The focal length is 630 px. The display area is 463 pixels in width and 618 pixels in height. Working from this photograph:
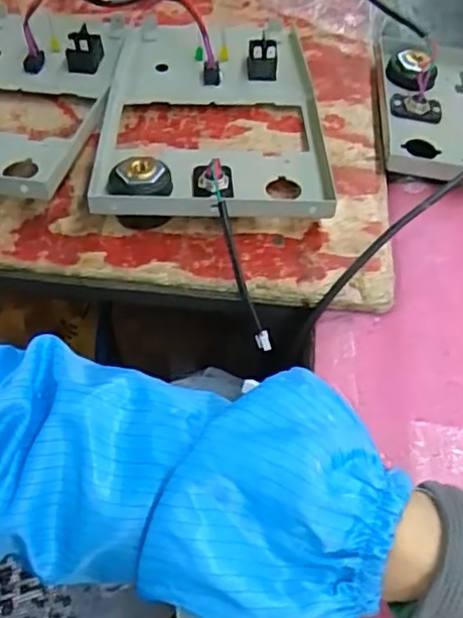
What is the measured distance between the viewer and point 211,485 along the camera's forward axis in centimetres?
22.6

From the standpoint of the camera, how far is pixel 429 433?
1.071 feet

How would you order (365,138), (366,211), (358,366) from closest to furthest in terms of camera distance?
(358,366)
(366,211)
(365,138)

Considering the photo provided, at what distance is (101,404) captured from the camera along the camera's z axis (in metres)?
0.262

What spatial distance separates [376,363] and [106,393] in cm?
15.9

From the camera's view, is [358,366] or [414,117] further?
[414,117]

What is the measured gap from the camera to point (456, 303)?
1.240 feet

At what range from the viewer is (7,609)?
0.352 metres

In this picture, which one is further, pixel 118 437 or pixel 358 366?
pixel 358 366

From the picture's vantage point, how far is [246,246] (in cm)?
39.2

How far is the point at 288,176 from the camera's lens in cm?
41.0

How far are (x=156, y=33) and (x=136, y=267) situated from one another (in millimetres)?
244

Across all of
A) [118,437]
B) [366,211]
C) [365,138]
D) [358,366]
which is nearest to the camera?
[118,437]

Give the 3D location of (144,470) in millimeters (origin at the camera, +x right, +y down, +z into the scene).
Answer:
(-34, 62, 247)

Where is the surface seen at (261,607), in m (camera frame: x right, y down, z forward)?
(0.010, 0.101, 0.220)

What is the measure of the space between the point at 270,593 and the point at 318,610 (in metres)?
0.017

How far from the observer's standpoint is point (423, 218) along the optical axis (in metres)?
0.424

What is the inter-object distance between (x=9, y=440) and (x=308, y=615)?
13.2 cm

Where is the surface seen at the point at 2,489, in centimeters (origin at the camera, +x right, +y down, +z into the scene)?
(-9.4, 7.3, 26.0)

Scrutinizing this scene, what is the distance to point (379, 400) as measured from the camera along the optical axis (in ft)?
1.108

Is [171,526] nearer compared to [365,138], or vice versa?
[171,526]

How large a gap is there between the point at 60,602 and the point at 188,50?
1.325 feet
